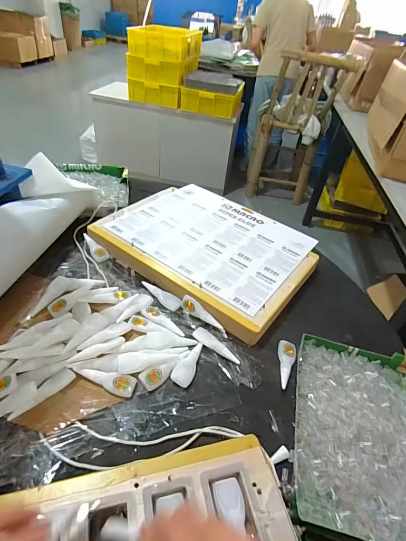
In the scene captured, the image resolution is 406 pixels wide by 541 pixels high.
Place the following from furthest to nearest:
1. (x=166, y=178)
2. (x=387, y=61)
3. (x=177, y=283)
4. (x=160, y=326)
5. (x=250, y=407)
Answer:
(x=166, y=178) → (x=387, y=61) → (x=177, y=283) → (x=160, y=326) → (x=250, y=407)

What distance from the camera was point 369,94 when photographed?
1826mm

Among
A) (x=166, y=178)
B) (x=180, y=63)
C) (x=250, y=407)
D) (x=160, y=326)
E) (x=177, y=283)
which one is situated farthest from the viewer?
(x=166, y=178)

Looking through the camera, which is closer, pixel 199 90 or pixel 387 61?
pixel 387 61

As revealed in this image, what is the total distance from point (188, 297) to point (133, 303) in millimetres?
95

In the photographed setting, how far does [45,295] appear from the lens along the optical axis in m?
0.537

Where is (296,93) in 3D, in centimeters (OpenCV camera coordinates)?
(61.8, -117.8, 212.5)

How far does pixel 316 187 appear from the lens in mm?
2348

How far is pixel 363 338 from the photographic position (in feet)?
1.887

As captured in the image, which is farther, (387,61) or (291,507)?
(387,61)

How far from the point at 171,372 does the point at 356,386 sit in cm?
27.6

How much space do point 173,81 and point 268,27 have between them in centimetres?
80.2

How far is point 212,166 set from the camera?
237.0cm

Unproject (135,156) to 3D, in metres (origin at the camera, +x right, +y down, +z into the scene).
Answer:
(-0.504, -0.856, 2.399)

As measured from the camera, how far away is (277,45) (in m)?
2.251

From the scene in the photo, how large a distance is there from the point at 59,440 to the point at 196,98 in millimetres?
2201

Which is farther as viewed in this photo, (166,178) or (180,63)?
(166,178)

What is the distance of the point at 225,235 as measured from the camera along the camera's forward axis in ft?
2.276

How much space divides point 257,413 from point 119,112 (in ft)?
7.541

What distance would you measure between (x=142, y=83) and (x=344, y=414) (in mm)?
2269

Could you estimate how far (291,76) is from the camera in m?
2.269

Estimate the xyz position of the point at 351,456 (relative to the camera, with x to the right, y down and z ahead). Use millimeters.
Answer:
(185, 232, 399)

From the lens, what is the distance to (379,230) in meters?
2.210
